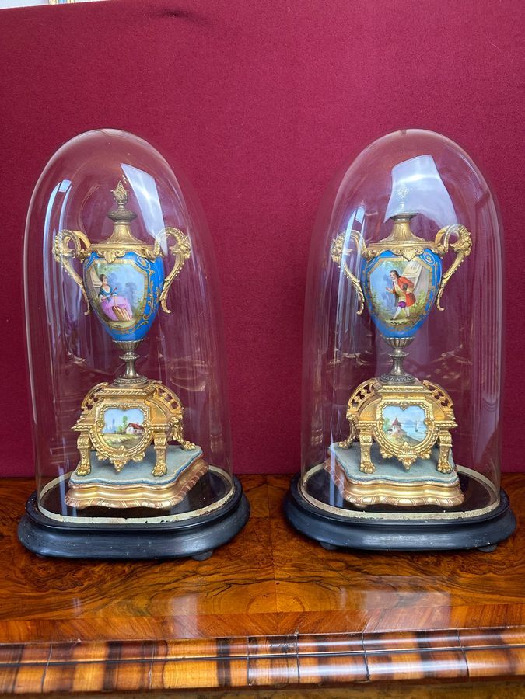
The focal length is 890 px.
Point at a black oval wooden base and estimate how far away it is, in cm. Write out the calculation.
Position in the image: (133, 533)
Endpoints: (21, 540), (243, 526)
Apparent span = sqrt((243 - 21)**2 + (540 - 526)**2) = 222 px
Real span ~ 25.3 cm
Distance = focal length * real span / apparent span = 890 * 25.3 / 222 = 101.4 cm
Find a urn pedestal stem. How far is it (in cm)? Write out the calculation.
Position in the image: (397, 361)
Endpoints: (397, 383), (398, 337)
Apparent span = sqrt((398 - 397)**2 + (383 - 337)**2) = 46 px
Real span ~ 5.6 cm
Distance = focal length * real span / apparent span = 890 * 5.6 / 46 = 108.3 cm
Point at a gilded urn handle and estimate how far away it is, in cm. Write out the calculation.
Position in the image: (458, 249)
Endpoints: (439, 310), (459, 224)
Apparent span = sqrt((459 - 439)**2 + (310 - 224)**2) = 88 px
Real span ~ 10.4 cm
Distance = focal length * real span / apparent span = 890 * 10.4 / 88 = 105.2 cm
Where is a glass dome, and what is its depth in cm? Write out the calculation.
Position in the image: (127, 347)
Endpoints: (102, 130), (158, 552)
Apparent span = sqrt((158 - 102)**2 + (552 - 130)**2) = 426 px
Real span ~ 51.6 cm
Distance = focal length * real span / apparent span = 890 * 51.6 / 426 = 107.8 cm
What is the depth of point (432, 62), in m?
1.15
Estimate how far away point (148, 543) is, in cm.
100.0
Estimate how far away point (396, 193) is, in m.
1.07
